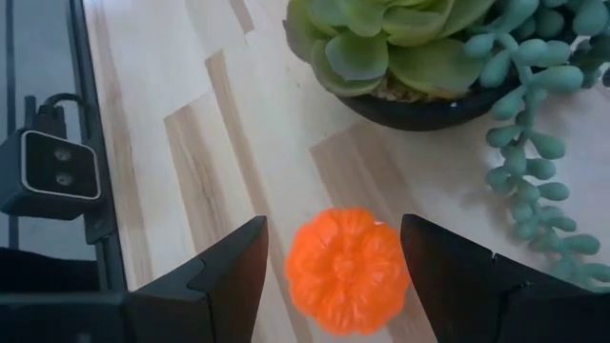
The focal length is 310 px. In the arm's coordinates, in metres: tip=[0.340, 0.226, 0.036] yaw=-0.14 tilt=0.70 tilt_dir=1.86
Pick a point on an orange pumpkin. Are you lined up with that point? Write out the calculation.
Orange pumpkin: at (348, 272)
Going straight down, the gripper lands at: (346, 228)
Error right in the picture ≈ 0.000 m
Error up in the picture ≈ -0.016 m
Picture right, in the arm's axes = (cos(yaw), sin(yaw)) = (cos(-0.14), sin(-0.14)) = (0.990, -0.140)
Picture up, in the arm's axes = (-sin(yaw), cos(yaw)) = (0.140, 0.990)
Move = error right × picture right + error up × picture up = 0.000 × (0.990, -0.140) + (-0.016) × (0.140, 0.990) = (-0.002, -0.016) m
Goal = tip + move = (0.340, 0.226) + (-0.002, -0.016) = (0.338, 0.210) m
Distance to move = √((-0.002)² + (-0.016)²) = 0.016 m
Lined up (within 0.02 m)? 0.016 < 0.02, so yes
